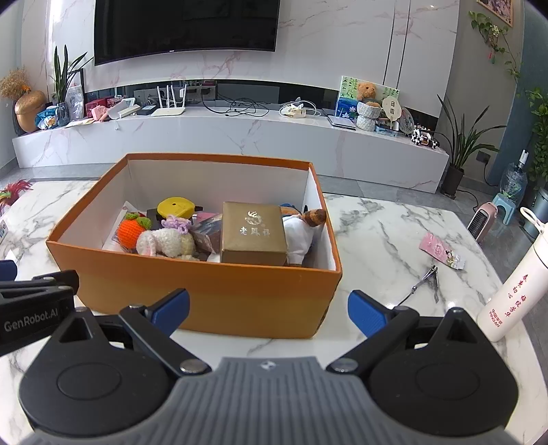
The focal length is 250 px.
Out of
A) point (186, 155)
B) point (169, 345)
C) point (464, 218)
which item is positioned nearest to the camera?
point (169, 345)

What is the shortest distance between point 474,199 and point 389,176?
0.90 metres

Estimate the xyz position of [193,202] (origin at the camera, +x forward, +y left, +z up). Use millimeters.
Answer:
(403, 125, 46)

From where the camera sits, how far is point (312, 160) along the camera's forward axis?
1.43 metres

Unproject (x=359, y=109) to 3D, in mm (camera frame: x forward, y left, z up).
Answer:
(1329, -527, 714)

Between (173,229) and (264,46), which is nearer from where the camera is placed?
(173,229)

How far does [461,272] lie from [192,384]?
1.610ft

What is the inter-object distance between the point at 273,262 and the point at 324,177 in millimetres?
1325

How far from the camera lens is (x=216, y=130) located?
1.34 m

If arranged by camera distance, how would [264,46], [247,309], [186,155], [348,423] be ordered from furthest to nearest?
[264,46] > [186,155] > [247,309] > [348,423]

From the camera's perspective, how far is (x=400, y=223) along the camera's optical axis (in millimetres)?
471

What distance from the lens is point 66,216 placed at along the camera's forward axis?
0.22 meters

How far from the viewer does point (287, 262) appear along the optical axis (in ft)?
0.93

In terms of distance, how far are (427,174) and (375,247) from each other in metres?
1.38

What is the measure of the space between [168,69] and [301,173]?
1.49 meters

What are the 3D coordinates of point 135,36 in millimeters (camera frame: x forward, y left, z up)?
(1051, 816, 1171)

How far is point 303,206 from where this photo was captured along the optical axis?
40.0 centimetres

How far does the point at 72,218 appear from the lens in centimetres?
23.4

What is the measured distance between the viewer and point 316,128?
131.3 cm

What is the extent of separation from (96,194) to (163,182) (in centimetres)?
12.0

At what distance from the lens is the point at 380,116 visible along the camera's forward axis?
1360mm

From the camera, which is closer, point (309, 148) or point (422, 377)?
point (422, 377)
